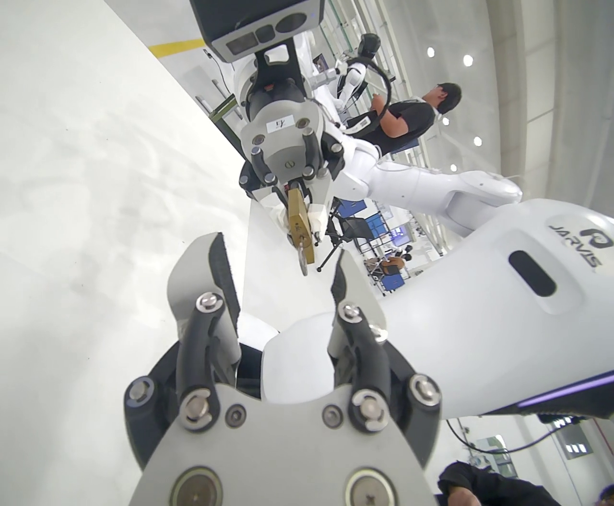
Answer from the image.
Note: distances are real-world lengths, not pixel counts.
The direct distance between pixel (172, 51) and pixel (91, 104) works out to 8.4 ft.
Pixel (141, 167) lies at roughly 1.1 ft from the camera.
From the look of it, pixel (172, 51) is 6.6 ft from the camera.
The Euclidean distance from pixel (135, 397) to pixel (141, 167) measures 1.2 ft.
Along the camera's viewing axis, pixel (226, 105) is 5.2 ft out.
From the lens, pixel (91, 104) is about 1.0 ft away.
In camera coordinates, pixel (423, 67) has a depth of 13.6 ft.
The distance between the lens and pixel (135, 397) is 0.2 ft.
